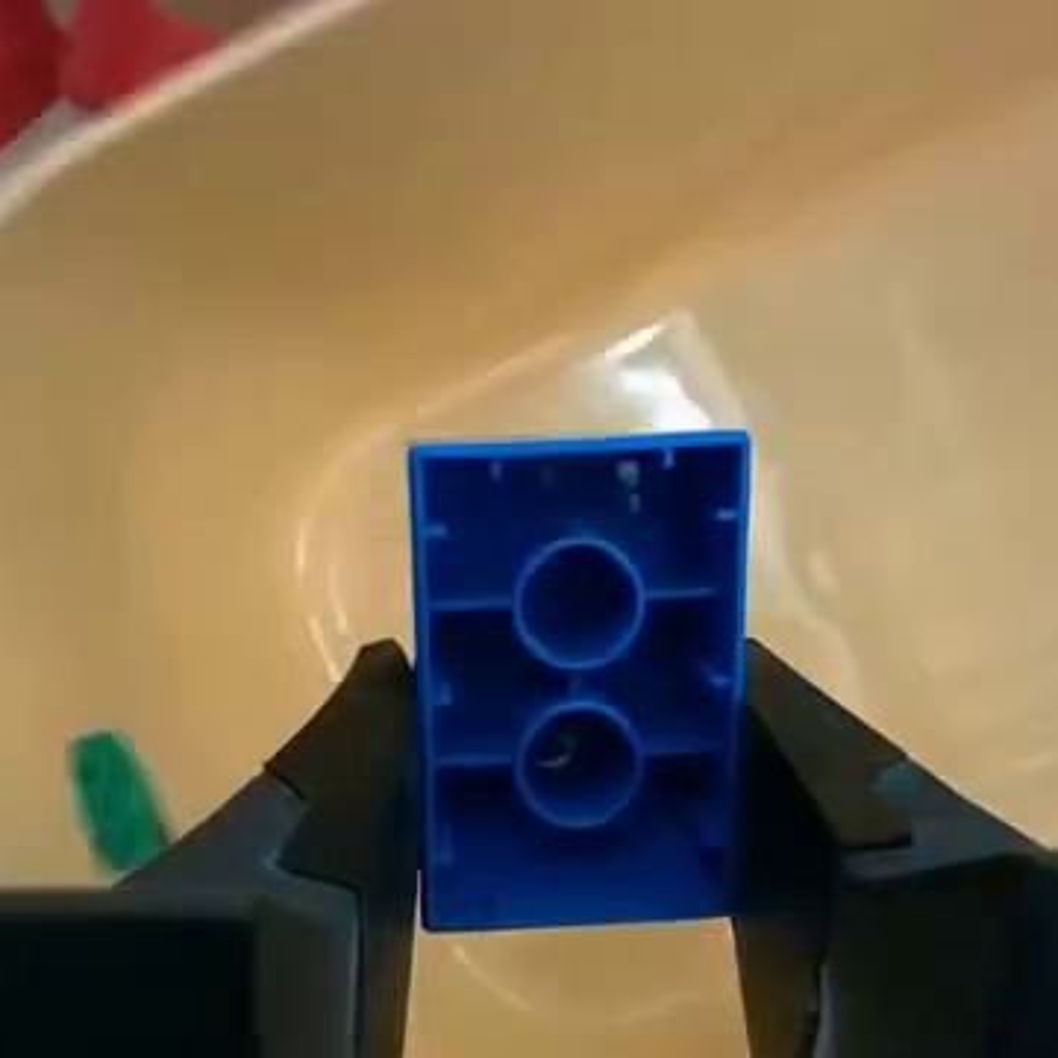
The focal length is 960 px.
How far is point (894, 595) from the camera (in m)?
0.208
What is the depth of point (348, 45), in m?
0.119
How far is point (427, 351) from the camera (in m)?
0.213
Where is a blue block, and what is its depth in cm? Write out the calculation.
Location: (580, 677)
Edge pixels: (578, 440), (596, 924)
Apparent size = sqrt((596 - 578)**2 + (924 - 440)**2) = 484 px
Physical size ~ 4.4 cm
Depth = focal length * physical size / apparent size = 960 * 4.4 / 484 = 8.7 cm
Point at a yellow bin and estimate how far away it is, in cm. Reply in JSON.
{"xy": [944, 442], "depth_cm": 20.8}
